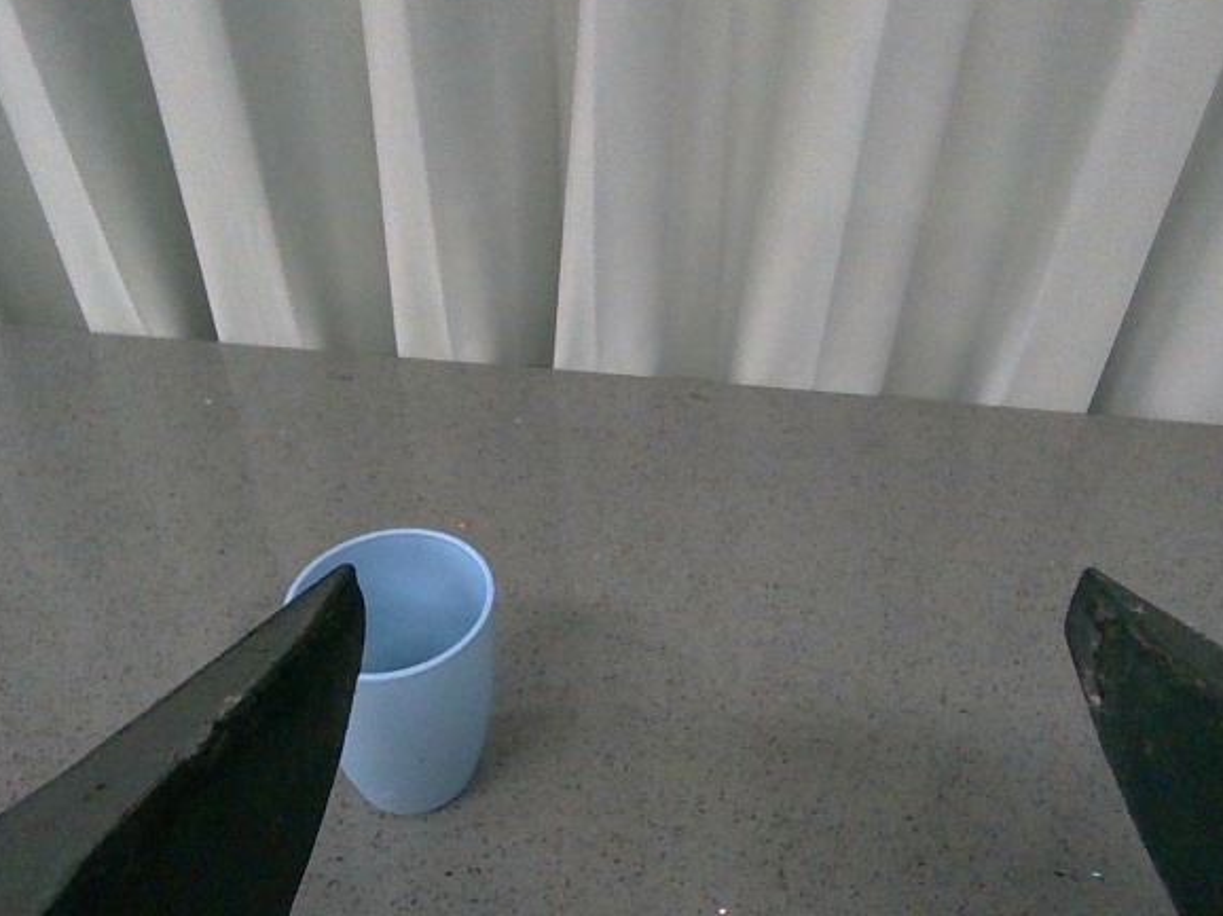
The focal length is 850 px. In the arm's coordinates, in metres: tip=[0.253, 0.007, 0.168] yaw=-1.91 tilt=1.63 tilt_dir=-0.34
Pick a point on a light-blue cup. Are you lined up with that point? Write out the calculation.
Light-blue cup: at (426, 682)
Where the gripper would land if lowered vertically: below the picture
Offset right in the picture ≈ -0.074 m
Offset up in the picture ≈ 0.140 m
Picture right, in the arm's axes = (cos(yaw), sin(yaw)) = (cos(-1.91), sin(-1.91)) = (-0.333, -0.943)
Picture up, in the arm's axes = (-sin(yaw), cos(yaw)) = (0.943, -0.333)
Move = offset right × picture right + offset up × picture up = -0.074 × (-0.333, -0.943) + 0.140 × (0.943, -0.333) = (0.157, 0.023) m
Target = tip + move = (0.253, 0.007) + (0.157, 0.023) = (0.410, 0.030) m
Length of the move = √(0.157² + 0.023²) = 0.159 m
Lined up (within 0.02 m)? 0.159 ≥ 0.02, so no
